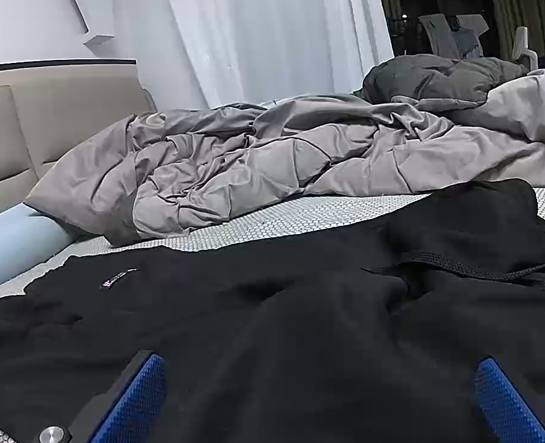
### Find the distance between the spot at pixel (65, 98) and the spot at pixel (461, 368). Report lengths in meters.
I get 1.86 meters.

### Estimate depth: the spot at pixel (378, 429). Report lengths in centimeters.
Around 16 centimeters.

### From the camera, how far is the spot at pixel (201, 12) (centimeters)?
I'd say 209 centimeters.

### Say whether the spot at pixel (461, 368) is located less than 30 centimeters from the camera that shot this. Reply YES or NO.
YES

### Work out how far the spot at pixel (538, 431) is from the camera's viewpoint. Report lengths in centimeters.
I'd say 6 centimeters.

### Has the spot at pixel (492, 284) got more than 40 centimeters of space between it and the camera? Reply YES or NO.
NO

